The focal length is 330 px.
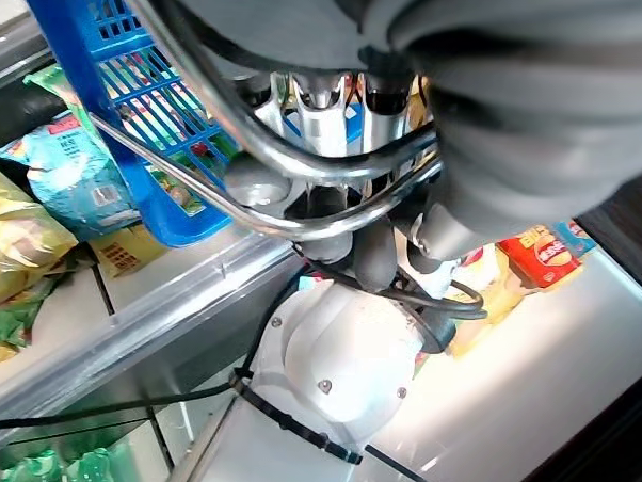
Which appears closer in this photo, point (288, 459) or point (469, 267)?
point (288, 459)

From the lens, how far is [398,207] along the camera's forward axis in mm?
122

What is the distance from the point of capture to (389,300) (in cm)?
18.7

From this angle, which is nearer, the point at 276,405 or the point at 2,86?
the point at 276,405

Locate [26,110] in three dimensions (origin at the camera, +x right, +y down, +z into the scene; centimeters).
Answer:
(-40.6, -18.0, 48.0)

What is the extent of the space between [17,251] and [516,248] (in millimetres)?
716

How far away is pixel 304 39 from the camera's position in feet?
0.220

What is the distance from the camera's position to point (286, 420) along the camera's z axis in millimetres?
174

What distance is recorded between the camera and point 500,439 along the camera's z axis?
22.77 inches

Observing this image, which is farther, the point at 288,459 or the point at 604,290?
the point at 604,290

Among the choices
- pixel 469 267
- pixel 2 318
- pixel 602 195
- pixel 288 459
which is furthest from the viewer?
pixel 2 318

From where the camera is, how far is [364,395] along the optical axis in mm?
178

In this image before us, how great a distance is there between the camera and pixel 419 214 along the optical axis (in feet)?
0.381

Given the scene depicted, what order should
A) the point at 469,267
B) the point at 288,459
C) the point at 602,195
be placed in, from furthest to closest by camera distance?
the point at 469,267 → the point at 288,459 → the point at 602,195

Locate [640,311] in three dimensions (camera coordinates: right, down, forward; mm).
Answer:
(649, 144, 659)

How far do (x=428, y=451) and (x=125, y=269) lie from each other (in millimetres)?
647

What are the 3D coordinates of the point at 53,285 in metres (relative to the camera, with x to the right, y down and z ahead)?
(-0.500, 0.084, 0.638)

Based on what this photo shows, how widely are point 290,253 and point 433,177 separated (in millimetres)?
254

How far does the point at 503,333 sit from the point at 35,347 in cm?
86.2

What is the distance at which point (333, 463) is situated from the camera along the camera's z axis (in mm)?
173

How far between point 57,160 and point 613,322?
100.9 cm

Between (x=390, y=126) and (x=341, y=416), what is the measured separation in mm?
146

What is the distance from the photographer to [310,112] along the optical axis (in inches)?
5.09
